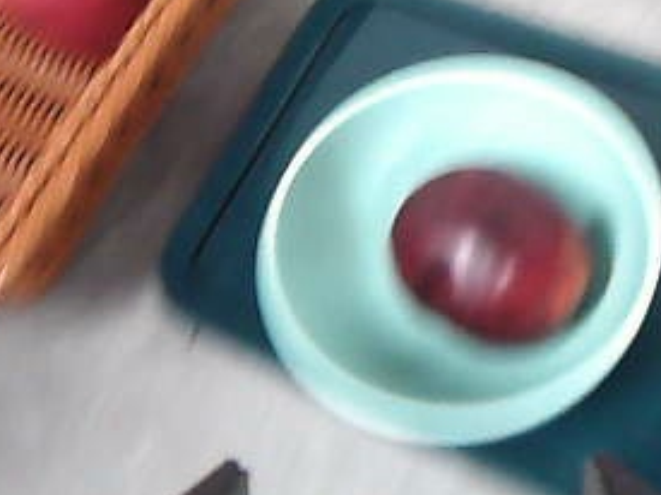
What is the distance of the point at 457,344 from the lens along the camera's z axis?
1.149 feet

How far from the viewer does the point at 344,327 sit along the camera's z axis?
1.131 ft

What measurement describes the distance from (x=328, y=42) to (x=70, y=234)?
12.3cm

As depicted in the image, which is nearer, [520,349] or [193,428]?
[520,349]

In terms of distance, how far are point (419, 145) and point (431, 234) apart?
51mm

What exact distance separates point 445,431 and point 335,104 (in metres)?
0.155

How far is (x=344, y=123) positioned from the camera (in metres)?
0.343

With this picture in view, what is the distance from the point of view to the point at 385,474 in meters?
0.357

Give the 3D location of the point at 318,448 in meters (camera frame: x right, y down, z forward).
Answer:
(-0.004, 0.068, 0.367)

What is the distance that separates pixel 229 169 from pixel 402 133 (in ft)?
0.286

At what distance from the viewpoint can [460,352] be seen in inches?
13.77

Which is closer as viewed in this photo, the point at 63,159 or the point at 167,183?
the point at 63,159

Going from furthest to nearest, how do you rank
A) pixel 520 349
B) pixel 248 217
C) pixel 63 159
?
pixel 248 217 > pixel 63 159 > pixel 520 349

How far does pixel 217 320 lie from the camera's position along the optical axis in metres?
0.392

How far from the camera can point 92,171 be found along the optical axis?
402 millimetres

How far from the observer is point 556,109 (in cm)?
33.4

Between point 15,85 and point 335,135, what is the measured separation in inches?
6.81

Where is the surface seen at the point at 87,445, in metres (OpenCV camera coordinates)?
(-0.085, 0.070, 0.390)

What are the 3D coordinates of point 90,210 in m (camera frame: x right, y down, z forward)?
(-0.090, -0.014, 0.416)

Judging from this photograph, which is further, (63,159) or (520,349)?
(63,159)

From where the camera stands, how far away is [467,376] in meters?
0.343

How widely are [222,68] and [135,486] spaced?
0.167m

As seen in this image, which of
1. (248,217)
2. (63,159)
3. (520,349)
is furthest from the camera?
(248,217)
